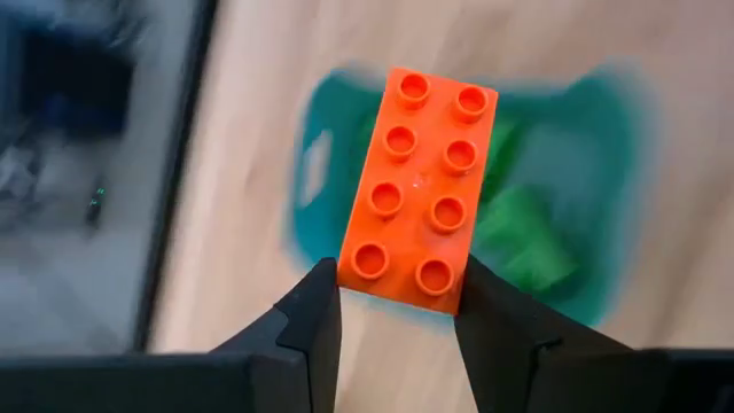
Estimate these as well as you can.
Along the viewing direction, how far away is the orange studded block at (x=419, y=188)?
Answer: The depth is 9.8 cm.
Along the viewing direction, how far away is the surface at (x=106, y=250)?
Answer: The depth is 222.1 cm.
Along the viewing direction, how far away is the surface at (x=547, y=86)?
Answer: The depth is 25.3 cm.
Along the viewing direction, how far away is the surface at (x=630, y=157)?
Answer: The depth is 22.8 cm.
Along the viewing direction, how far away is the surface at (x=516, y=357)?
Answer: The depth is 6.5 cm.
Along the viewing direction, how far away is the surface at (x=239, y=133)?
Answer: The depth is 40.9 cm.
